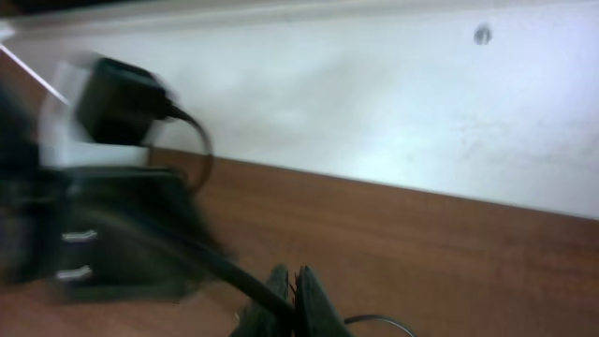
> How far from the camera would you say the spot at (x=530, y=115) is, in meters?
0.395 meters, roughly.
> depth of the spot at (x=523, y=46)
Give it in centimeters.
It's 33.2 centimeters away.
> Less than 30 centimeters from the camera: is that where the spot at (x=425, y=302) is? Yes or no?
no
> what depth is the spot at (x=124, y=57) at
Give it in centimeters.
62.6 centimeters from the camera.
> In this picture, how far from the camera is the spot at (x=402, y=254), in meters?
It's roughly 0.545 meters from the lens.
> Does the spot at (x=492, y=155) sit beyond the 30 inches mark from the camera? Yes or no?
no
